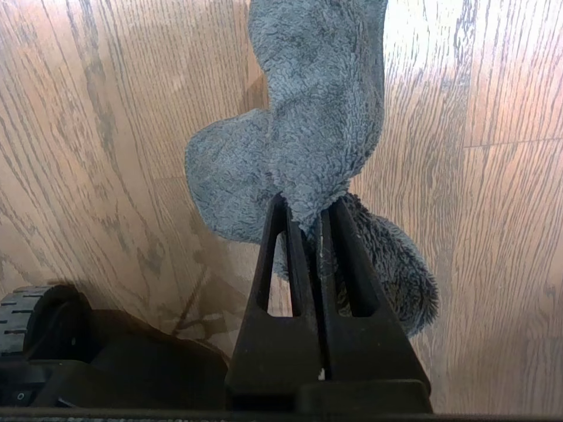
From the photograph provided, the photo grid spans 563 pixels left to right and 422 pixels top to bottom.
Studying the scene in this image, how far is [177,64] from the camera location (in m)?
0.42

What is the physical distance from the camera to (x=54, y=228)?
1.623 feet

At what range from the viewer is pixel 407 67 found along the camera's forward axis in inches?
16.63

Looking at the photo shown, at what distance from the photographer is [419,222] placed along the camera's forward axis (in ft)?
1.64

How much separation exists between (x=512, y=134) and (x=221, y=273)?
410mm

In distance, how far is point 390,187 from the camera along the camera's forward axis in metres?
0.48

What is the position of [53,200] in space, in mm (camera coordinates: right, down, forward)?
(-296, -14, 478)

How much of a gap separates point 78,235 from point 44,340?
135 mm

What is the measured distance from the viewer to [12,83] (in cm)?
42.0

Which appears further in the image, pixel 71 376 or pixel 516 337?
pixel 516 337

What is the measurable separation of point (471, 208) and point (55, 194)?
1.767 feet

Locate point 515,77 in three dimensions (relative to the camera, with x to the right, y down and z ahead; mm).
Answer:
(267, -152, 430)

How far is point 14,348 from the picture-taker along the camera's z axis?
416 mm

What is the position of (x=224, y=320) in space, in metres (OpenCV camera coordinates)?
(-0.085, 0.160, 0.553)

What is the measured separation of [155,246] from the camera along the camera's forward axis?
50.7 cm

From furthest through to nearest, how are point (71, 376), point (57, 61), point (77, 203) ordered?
point (77, 203) → point (57, 61) → point (71, 376)

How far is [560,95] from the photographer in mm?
439

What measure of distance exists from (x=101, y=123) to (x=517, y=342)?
671 mm

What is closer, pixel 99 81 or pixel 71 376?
pixel 71 376

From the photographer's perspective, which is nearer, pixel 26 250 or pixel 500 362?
pixel 26 250

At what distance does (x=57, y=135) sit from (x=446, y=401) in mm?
709

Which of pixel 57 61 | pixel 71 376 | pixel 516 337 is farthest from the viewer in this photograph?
pixel 516 337

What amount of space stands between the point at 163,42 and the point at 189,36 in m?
0.03
